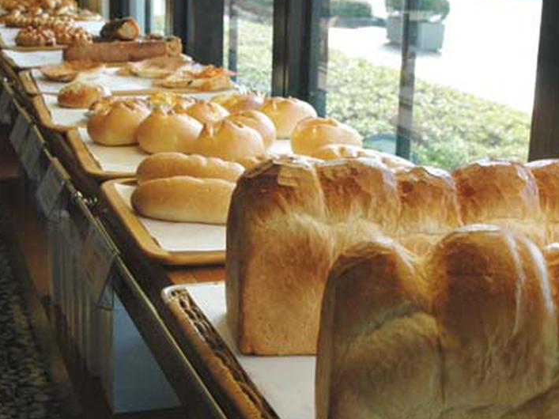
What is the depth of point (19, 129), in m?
2.234
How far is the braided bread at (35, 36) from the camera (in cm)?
320.7
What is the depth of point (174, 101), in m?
2.098
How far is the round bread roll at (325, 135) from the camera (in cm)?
166.2
